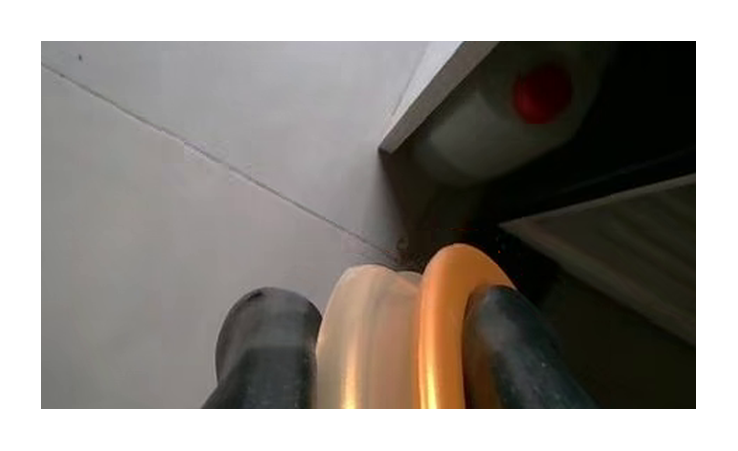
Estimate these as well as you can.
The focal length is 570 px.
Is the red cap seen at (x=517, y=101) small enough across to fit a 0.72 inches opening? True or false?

false

